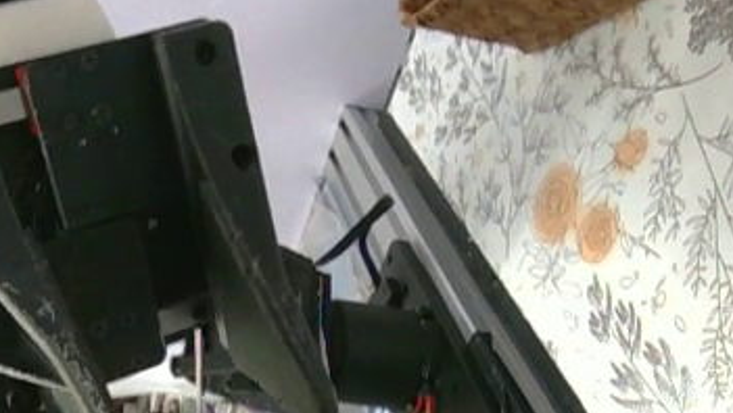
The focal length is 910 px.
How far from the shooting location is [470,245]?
55.3cm

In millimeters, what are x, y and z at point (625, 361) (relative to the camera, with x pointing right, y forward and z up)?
(107, 399, -67)

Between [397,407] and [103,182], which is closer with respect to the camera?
[103,182]

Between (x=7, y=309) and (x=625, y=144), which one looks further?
(x=625, y=144)

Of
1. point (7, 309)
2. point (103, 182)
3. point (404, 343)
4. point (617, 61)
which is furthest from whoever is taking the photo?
point (404, 343)

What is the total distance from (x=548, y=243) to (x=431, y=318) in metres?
0.105

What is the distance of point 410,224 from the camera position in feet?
2.052

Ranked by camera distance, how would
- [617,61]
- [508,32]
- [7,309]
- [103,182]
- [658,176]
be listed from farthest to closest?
1. [508,32]
2. [617,61]
3. [658,176]
4. [103,182]
5. [7,309]

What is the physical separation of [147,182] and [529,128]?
0.954ft

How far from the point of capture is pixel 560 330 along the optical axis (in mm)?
446

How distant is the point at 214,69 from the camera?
10.19 inches

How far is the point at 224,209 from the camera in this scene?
0.801ft

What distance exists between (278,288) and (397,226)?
1.371ft

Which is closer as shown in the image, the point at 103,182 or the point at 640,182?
the point at 103,182

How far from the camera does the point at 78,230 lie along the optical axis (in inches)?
10.01

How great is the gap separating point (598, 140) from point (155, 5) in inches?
15.92

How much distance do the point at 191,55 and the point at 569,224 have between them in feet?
0.838

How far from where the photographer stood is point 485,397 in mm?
482

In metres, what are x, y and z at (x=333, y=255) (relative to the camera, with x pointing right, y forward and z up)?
(-0.028, 0.716, -0.039)

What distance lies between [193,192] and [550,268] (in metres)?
0.254

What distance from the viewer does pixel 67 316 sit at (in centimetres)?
21.3

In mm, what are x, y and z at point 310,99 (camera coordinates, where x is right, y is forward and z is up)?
(-51, 799, 91)

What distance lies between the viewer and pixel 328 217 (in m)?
0.797
